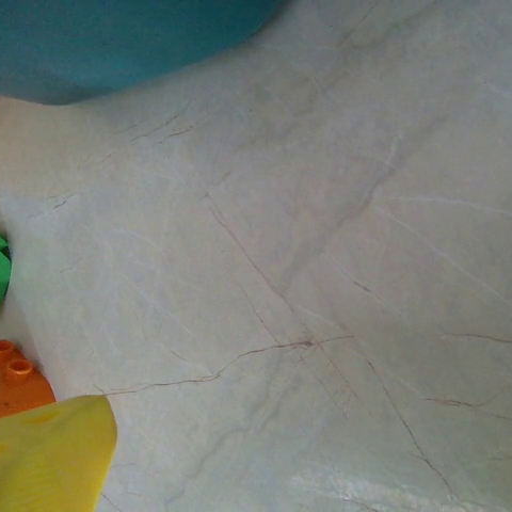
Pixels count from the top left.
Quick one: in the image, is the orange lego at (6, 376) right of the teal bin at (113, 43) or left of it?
left
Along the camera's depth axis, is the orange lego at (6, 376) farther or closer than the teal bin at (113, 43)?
farther
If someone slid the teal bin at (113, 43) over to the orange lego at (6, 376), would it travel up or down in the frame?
down
